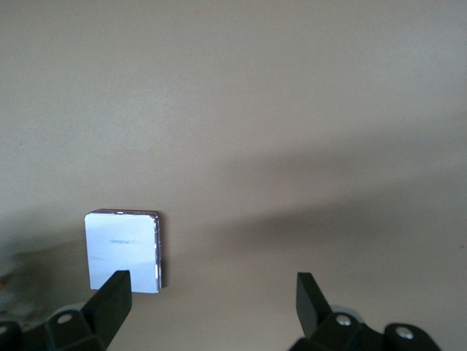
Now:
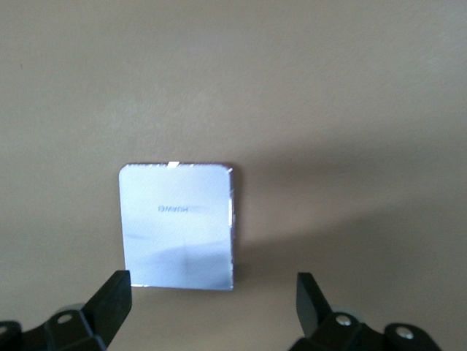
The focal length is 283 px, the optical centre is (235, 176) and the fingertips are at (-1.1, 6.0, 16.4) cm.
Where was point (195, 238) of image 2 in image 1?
[134, 260]
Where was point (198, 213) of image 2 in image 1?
[135, 244]
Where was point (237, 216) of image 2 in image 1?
[162, 245]
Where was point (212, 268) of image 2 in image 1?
[145, 278]
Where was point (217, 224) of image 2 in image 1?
[147, 252]
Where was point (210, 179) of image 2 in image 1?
[142, 224]
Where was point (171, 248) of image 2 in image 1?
[119, 265]
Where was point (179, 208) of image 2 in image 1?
[123, 241]
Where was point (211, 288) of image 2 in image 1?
[145, 292]
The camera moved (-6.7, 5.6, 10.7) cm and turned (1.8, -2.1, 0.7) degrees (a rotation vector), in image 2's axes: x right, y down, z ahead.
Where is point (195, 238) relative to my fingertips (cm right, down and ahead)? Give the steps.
Match in image 1: (134, 260)
Lens distortion: small
Corrected for the turn = (134, 260) rotated by (-1.8, 2.1, -0.7) degrees = (146, 270)
Disparity in x = 146 - 195 = -49 px
Pixels from centre = 146 - 235 = -89 px
Depth = (focal length * move right - pixels from centre * move ahead) / disparity = (283 * (-6.7) - (-89) * 10.7) / (-49) = (-1896.1 - (-952.3)) / (-49) = -943.8 / (-49) = 19.3 cm
Right of the camera = (x - centre x) * depth / focal length = (195 - 235) * 19.3 / 283 = -2.7 cm
Down from the camera = (y - centre y) * depth / focal length = (238 - 176) * 19.3 / 283 = 4.2 cm
From the fingertips = (right, down, depth) - fingertips = (-2.7, 4.2, 19.3) - (-1.1, 6.0, 16.4) = (-1.6, -1.8, 2.9) cm
Between the fingers? no
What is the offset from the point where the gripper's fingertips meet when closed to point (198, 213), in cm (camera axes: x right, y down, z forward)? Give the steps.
Match in image 1: (135, 244)
Lens distortion: small
Corrected for the turn = (135, 244) rotated by (-1.8, 2.1, -0.7) degrees = (147, 254)
Disparity in x = 147 - 198 = -51 px
Pixels from centre = 147 - 235 = -88 px
Depth = (focal length * move right - pixels from centre * move ahead) / disparity = (283 * (-6.7) - (-88) * 10.7) / (-51) = (-1896.1 - (-941.6)) / (-51) = -954.5 / (-51) = 18.7 cm
Right of the camera = (x - centre x) * depth / focal length = (198 - 235) * 18.7 / 283 = -2.4 cm
Down from the camera = (y - centre y) * depth / focal length = (213 - 176) * 18.7 / 283 = 2.4 cm
From the fingertips = (right, down, depth) - fingertips = (-2.4, 2.4, 18.7) - (-1.1, 6.0, 16.4) = (-1.3, -3.6, 2.3) cm
Between the fingers? no
